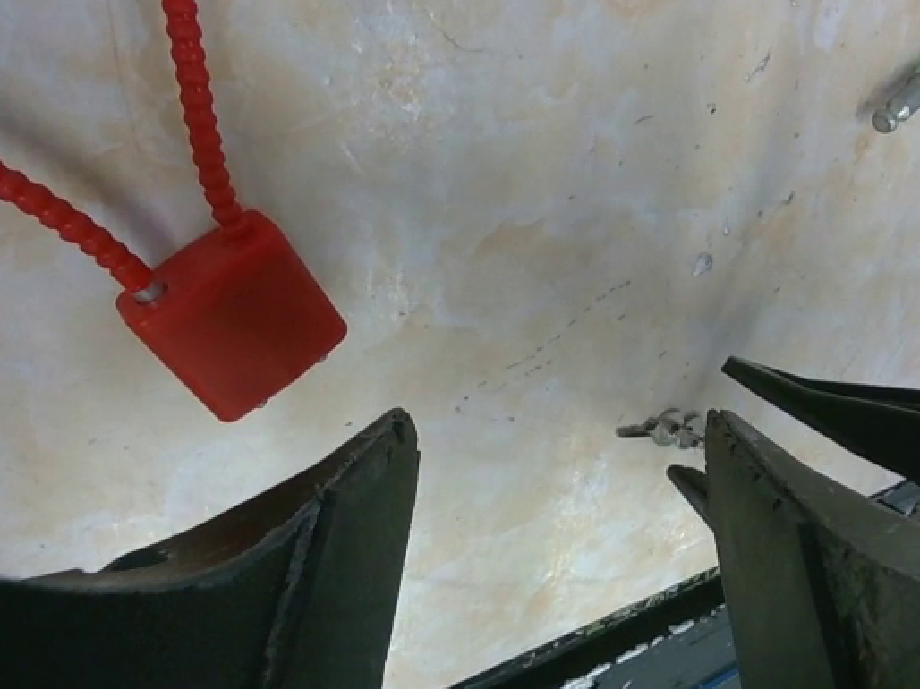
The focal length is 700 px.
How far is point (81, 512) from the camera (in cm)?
15.6
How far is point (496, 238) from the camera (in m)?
0.188
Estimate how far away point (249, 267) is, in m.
0.139
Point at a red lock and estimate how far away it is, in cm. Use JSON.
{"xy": [240, 319], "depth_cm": 14.1}
